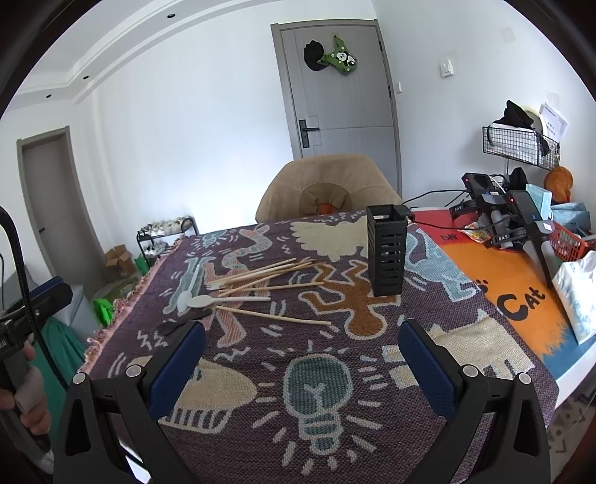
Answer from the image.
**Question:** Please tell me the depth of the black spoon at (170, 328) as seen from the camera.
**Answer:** about 0.328 m

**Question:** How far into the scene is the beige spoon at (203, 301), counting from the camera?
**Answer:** about 0.374 m

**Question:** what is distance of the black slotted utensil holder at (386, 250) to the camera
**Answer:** about 0.294 m

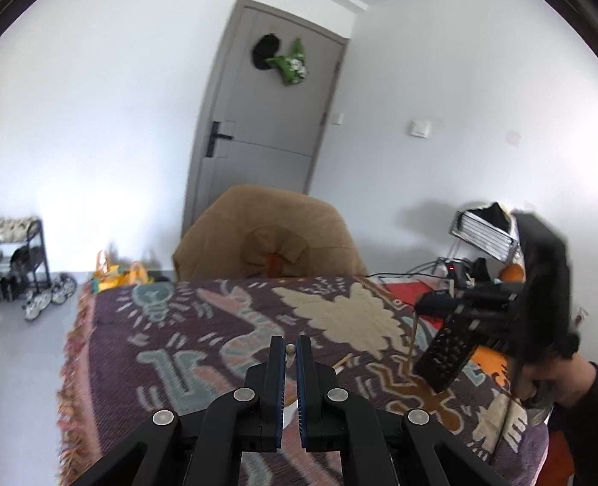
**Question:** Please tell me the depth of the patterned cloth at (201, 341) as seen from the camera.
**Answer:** about 0.344 m

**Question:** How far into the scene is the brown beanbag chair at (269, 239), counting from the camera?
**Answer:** about 0.770 m

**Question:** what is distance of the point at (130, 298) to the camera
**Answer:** about 0.379 m

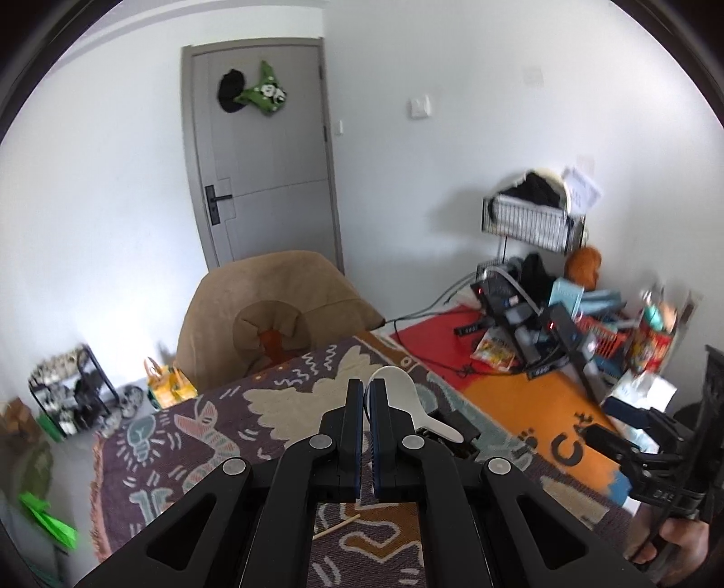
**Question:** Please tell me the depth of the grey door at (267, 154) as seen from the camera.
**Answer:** about 1.323 m

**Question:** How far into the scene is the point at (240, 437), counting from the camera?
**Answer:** about 0.397 m

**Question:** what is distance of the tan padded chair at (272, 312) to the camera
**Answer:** about 0.699 m

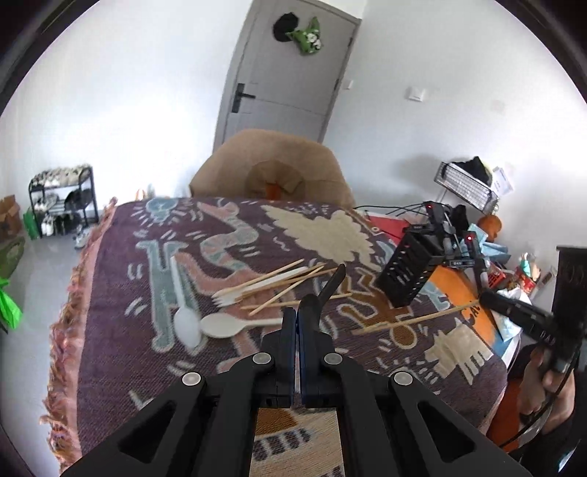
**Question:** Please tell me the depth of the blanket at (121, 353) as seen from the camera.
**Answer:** about 0.182 m

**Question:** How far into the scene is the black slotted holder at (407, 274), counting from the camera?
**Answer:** about 0.351 m

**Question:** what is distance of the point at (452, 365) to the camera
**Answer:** about 0.282 m

